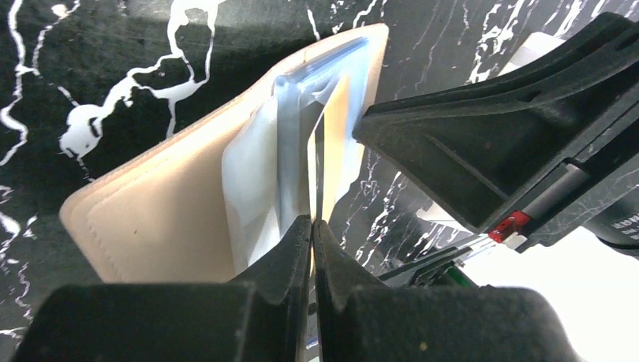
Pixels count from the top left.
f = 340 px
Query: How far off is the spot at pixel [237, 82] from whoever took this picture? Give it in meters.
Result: The camera is 0.139 meters from the spot at pixel [237, 82].
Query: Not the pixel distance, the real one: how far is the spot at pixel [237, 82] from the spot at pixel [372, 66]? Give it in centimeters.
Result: I'd say 7.4 centimeters.
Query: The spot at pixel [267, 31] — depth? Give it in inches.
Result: Depth: 5.2 inches.
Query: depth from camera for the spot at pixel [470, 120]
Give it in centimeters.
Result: Depth: 15.1 centimeters.
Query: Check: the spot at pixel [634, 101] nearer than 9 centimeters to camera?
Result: no
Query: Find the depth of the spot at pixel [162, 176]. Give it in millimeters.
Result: Close to 135 millimeters.
